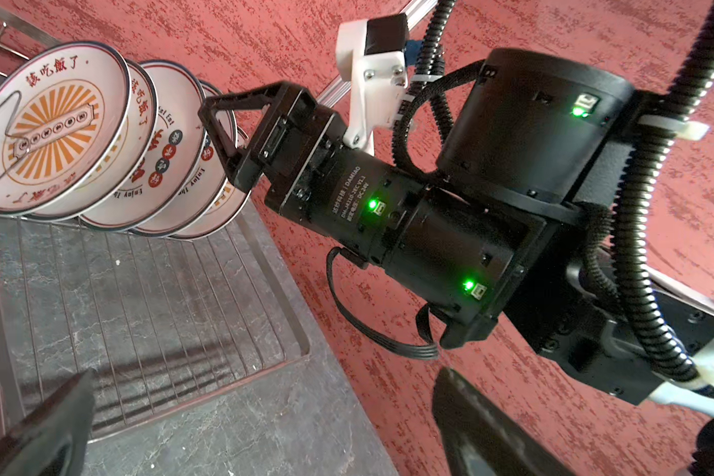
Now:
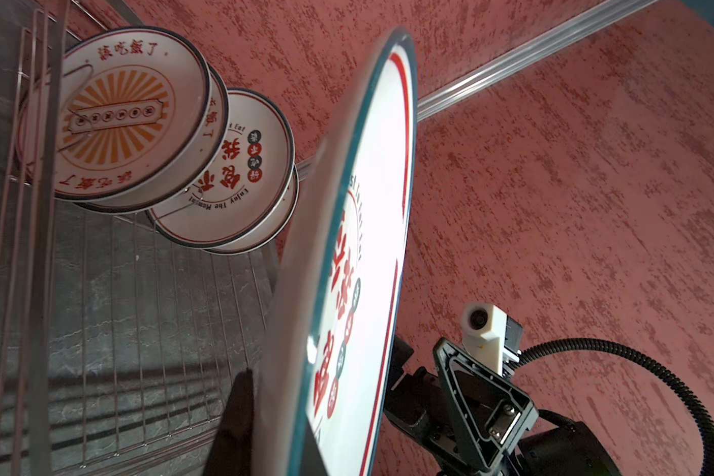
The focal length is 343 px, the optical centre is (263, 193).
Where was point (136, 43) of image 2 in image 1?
[59, 62]
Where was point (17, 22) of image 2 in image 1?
out of view
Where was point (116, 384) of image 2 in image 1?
[116, 376]
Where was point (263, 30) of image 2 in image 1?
[190, 24]
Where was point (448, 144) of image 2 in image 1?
hidden
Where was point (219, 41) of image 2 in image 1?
[151, 46]
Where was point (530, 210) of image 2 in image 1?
hidden
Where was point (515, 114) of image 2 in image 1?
[455, 33]
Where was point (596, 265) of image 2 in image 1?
hidden
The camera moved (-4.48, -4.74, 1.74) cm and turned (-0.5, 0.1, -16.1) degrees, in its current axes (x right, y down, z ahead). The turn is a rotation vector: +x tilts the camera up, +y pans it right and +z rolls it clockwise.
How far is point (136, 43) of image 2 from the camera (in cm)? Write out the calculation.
In image 1: (59, 62)
Lens distortion: small, but non-square pixels can throw off triangulation
Estimated depth: about 34.0 cm
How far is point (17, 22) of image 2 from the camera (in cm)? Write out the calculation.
In image 1: out of view, so can't triangulate
Estimated depth: about 37.7 cm
